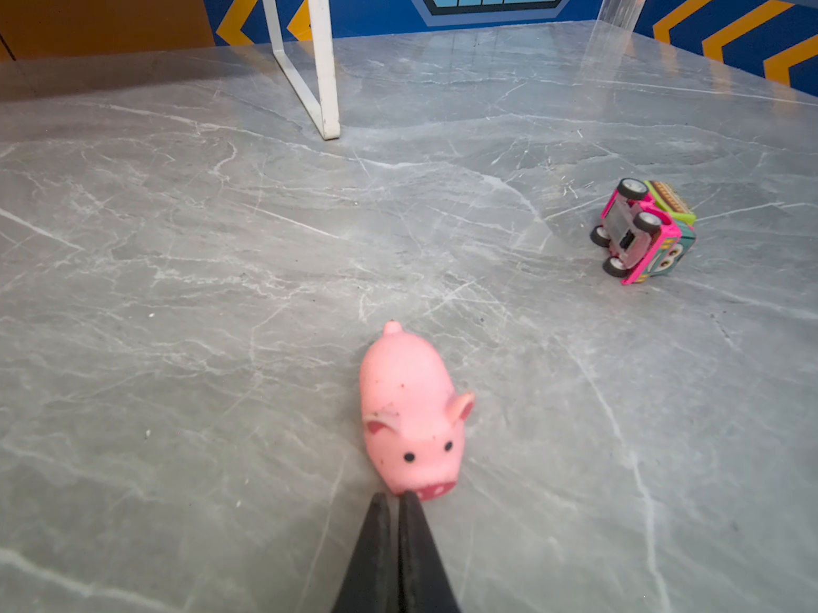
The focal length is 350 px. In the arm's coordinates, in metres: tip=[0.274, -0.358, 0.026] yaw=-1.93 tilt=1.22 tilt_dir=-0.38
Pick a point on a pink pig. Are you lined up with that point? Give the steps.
Pink pig: pixel (416, 411)
Spot straight below the gripper: (389, 527)
Gap right in the picture ≈ 0.006 m
Gap up in the picture ≈ 0.020 m
Picture right, in the arm's axes = (cos(yaw), sin(yaw)) = (cos(-1.93), sin(-1.93)) = (-0.352, -0.936)
Picture up, in the arm's axes = (-sin(yaw), cos(yaw)) = (0.936, -0.352)
Move = gap right × picture right + gap up × picture up = 0.006 × (-0.352, -0.936) + 0.020 × (0.936, -0.352) = (0.017, -0.013) m
Goal = tip + move = (0.274, -0.358) + (0.017, -0.013) = (0.291, -0.371) m
Length of the move = √(0.017² + (-0.013)²) = 0.021 m
Lined up (within 0.02 m)? 0.021 ≥ 0.02, so no
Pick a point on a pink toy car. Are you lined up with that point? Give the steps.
Pink toy car: pixel (645, 231)
Spot straight below the gripper: (389, 527)
Gap right in the picture ≈ 0.110 m
Gap up in the picture ≈ 0.100 m
Picture right, in the arm's axes = (cos(yaw), sin(yaw)) = (cos(-1.93), sin(-1.93)) = (-0.352, -0.936)
Picture up, in the arm's axes = (-sin(yaw), cos(yaw)) = (0.936, -0.352)
Move = gap right × picture right + gap up × picture up = 0.110 × (-0.352, -0.936) + 0.100 × (0.936, -0.352) = (0.055, -0.138) m
Goal = tip + move = (0.274, -0.358) + (0.055, -0.138) = (0.329, -0.496) m
Length of the move = √(0.055² + (-0.138)²) = 0.149 m
Lined up (within 0.02 m)? 0.149 ≥ 0.02, so no
